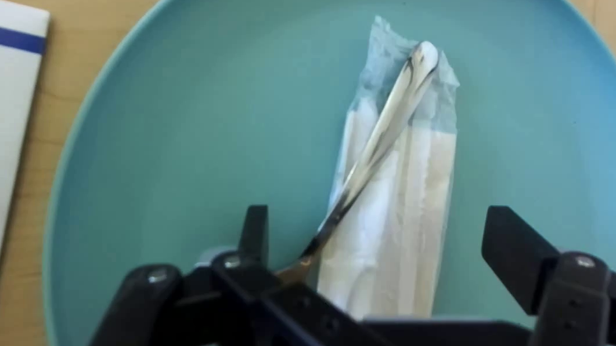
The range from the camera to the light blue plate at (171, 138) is 0.16 m.
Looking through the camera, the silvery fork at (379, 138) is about 0.17 m away.
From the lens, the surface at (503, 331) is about 0.09 m away.
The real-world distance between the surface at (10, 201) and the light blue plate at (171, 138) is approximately 0.06 m.
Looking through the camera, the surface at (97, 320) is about 0.14 m away.
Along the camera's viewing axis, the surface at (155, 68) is 0.15 m out.
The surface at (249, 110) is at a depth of 0.17 m.
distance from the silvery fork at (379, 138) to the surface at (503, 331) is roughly 0.09 m
